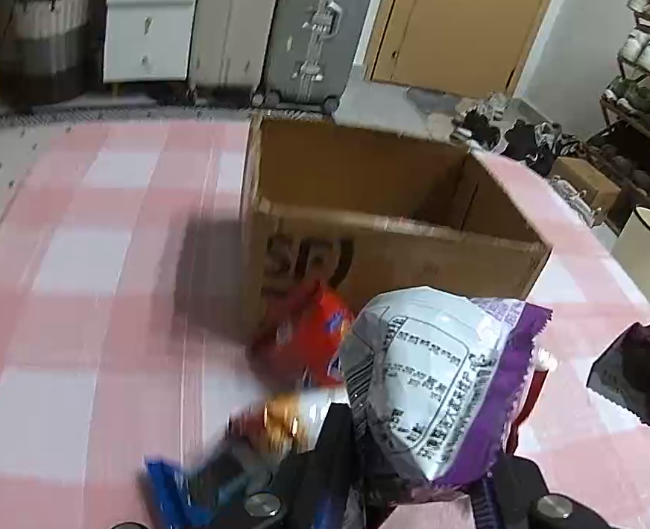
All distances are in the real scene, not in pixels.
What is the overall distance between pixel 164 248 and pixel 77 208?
0.407ft

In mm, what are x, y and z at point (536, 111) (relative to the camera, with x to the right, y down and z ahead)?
(1274, -985, 2550)

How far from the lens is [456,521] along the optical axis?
0.823 feet

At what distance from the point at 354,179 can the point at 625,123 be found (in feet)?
6.502

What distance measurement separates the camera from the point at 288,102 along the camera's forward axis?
1987 millimetres

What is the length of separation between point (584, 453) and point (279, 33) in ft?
6.268

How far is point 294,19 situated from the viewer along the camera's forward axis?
68.77 inches

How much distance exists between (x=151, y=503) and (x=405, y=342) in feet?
0.727

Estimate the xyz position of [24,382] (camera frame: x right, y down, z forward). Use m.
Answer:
(-0.221, 0.077, 0.272)

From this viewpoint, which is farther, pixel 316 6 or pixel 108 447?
pixel 316 6

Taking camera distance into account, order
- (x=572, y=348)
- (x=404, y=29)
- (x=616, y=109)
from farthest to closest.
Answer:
(x=404, y=29) > (x=616, y=109) > (x=572, y=348)

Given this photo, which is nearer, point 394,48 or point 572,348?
point 572,348

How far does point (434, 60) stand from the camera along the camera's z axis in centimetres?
247.7

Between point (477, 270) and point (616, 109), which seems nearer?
point (477, 270)

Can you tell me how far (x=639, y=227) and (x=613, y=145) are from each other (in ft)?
2.779

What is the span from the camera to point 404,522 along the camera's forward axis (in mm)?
248

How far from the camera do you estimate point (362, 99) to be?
222.6 centimetres

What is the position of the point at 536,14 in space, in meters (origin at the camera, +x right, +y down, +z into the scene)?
(1.223, -1.594, 2.341)

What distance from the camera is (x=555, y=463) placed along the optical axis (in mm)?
292

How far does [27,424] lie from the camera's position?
25.0 centimetres

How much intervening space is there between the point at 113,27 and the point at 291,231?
1.854m

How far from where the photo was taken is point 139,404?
0.927 feet

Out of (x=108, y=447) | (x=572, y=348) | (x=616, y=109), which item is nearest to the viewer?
(x=108, y=447)
